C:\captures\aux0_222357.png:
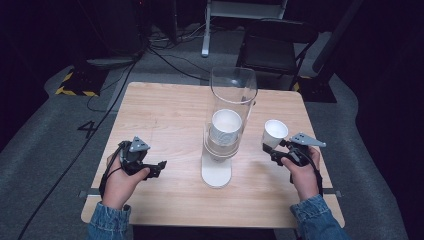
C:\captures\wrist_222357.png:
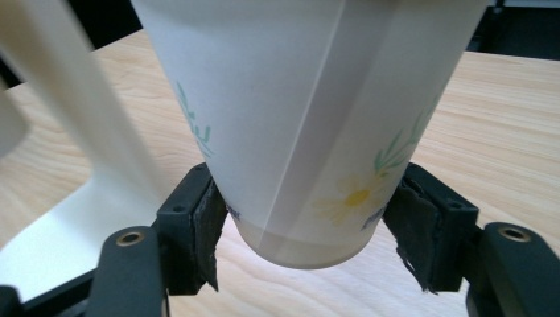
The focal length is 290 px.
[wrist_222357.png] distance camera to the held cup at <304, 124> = 0.047 m
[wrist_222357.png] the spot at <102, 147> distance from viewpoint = 0.185 m
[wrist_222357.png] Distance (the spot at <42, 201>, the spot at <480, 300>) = 0.322 m
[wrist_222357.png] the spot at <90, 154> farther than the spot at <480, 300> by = 0.152 m
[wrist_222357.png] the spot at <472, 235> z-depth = 0.068 m
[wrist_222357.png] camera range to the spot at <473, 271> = 0.065 m
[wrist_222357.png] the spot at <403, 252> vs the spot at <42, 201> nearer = the spot at <403, 252>
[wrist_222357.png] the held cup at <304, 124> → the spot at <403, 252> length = 0.059 m
